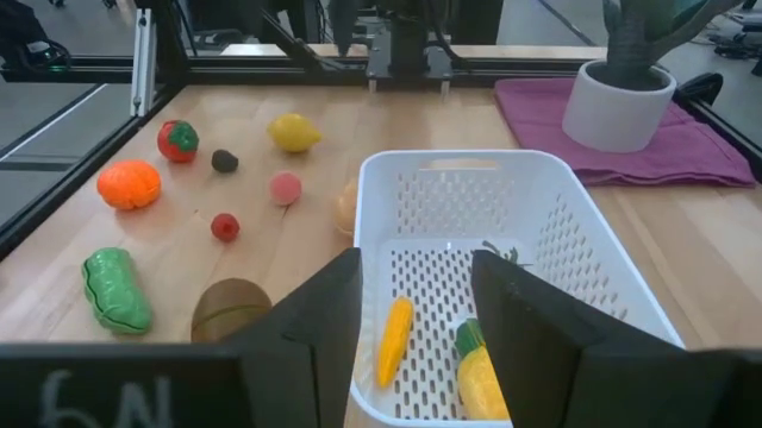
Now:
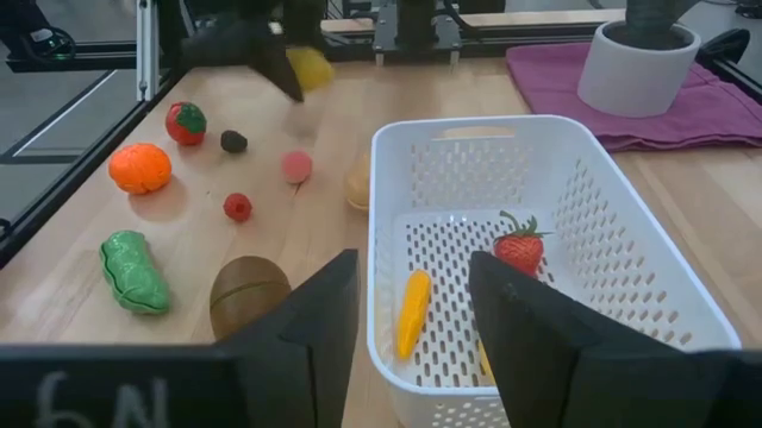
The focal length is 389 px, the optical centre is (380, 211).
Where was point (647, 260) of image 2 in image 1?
[620, 296]
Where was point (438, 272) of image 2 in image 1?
[421, 300]
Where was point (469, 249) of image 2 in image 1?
[452, 277]
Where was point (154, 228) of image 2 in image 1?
[139, 246]
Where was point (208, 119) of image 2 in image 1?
[201, 138]
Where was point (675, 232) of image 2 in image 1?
[651, 266]
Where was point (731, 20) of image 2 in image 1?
[710, 60]
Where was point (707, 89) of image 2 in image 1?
[683, 129]
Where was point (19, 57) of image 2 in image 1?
[13, 67]
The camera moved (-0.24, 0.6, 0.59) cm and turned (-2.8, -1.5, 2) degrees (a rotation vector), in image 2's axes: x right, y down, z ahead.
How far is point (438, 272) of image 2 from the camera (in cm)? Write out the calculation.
Match in image 1: (421, 300)
Lens distortion: small
Without the rotation = (421, 300) rotated by (2.8, 1.5, -2) degrees = (434, 279)
Shift in y = 279 − 272 = 7 px, too small to triangulate
Depth ≈ 29.1 cm
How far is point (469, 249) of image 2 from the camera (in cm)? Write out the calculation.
Match in image 1: (452, 277)
Lens distortion: small
Without the rotation = (452, 277) rotated by (2.8, 1.5, -2) degrees = (464, 255)
Shift in y = 255 − 249 = 6 px, too small to triangulate
Depth ≈ 30.7 cm
